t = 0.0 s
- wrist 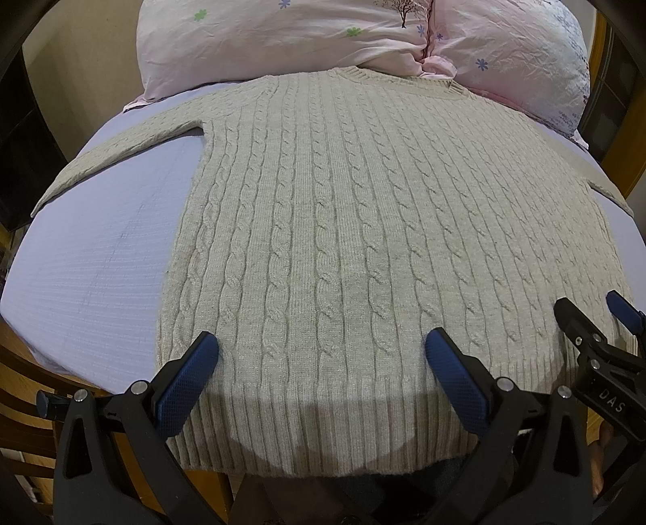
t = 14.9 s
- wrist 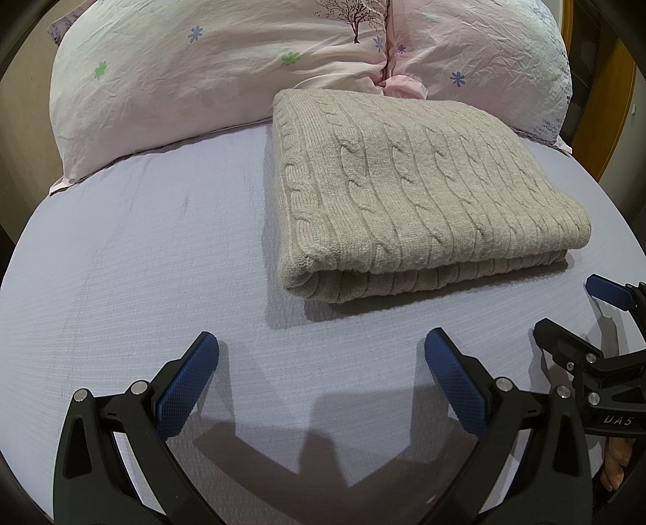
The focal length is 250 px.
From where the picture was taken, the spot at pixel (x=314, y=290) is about 109 millimetres away.
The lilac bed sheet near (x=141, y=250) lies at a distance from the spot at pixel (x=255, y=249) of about 90 millimetres.
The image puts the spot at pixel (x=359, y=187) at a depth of 118 millimetres.
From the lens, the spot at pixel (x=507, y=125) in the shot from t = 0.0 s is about 231 millimetres away.
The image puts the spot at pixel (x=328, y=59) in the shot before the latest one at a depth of 290 millimetres.
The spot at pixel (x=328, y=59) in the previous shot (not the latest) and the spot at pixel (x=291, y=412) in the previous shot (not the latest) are 429 millimetres apart.
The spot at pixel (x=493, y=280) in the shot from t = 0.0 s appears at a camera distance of 118 millimetres.
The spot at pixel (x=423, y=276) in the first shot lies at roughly 122 millimetres from the camera.
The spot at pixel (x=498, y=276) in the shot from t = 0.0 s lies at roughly 119 millimetres from the camera.
